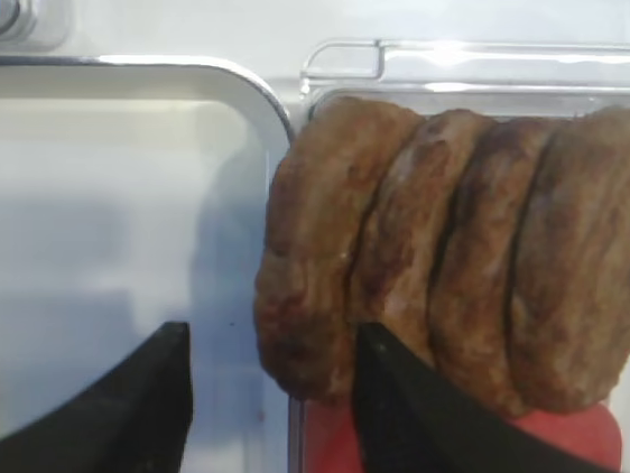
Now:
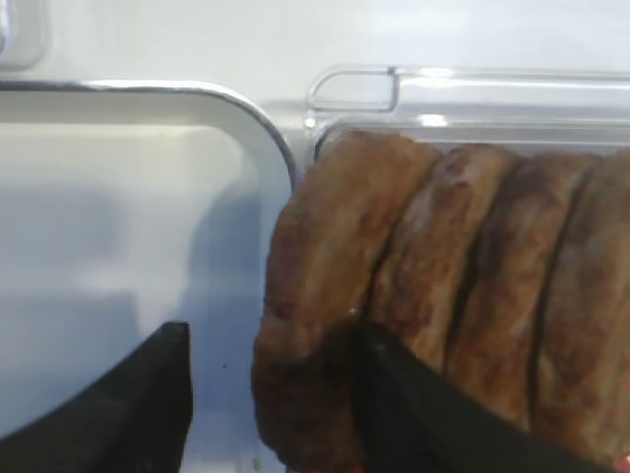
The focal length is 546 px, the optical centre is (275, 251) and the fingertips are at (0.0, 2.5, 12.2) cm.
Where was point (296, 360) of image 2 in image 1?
[292, 292]
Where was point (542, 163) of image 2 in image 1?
[514, 124]
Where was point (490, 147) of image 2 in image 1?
[468, 112]
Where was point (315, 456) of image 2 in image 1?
[310, 380]
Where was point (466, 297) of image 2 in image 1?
[446, 244]
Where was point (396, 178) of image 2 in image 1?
[382, 136]
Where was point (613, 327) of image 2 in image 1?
[577, 267]
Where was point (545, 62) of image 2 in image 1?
[521, 35]
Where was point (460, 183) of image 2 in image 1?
[439, 141]
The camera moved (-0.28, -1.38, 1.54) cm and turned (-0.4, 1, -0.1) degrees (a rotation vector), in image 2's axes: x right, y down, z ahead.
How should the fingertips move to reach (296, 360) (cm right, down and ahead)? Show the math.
Same point in image 1: (292, 292)
Lens distortion: small
With the camera's turn undone = (292, 292) rotated by (0.4, -1, 0.1) degrees = (282, 288)
Parallax in y = 288 - 360 = -72 px
Pixels from centre = 288 - 251 = 37 px
Depth = (focal length · move down - pixels from centre · move ahead) / parallax = (546 · (-1.38) - 37 · 1.54) / (-72) = (-753.48 - 56.98) / (-72) = -810.46 / (-72) = 11.3 cm
Right of the camera = (x - centre x) · depth / focal length = (296 - 275) · 11.3 / 546 = 0.4 cm
Down from the camera = (y - centre y) · depth / focal length = (360 - 251) · 11.3 / 546 = 2.3 cm
From the fingertips = (right, down, depth) - fingertips = (0.4, 2.3, 11.3) - (0.0, 2.5, 12.2) = (0.4, -0.2, -0.9) cm
Would closing now pinch that exact spot? yes
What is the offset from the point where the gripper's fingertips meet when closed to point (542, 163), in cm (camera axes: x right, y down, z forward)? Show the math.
Same point in image 1: (514, 124)
Lens distortion: small
With the camera's turn undone = (514, 124) rotated by (0.4, -1, 0.1) degrees = (503, 121)
Parallax in y = 121 - 163 = -42 px
Pixels from centre = 121 - 251 = -130 px
Depth = (focal length · move down - pixels from centre · move ahead) / parallax = (546 · (-1.38) - (-130) · 1.54) / (-42) = (-753.48 - (-200.2)) / (-42) = -553.28 / (-42) = 13.2 cm
Right of the camera = (x - centre x) · depth / focal length = (542 - 275) · 13.2 / 546 = 6.5 cm
Down from the camera = (y - centre y) · depth / focal length = (163 - 251) · 13.2 / 546 = -2.1 cm
From the fingertips = (right, down, depth) - fingertips = (6.5, -2.1, 13.2) - (0.0, 2.5, 12.2) = (6.5, -4.6, 1.0) cm
Would closing now pinch that exact spot? no
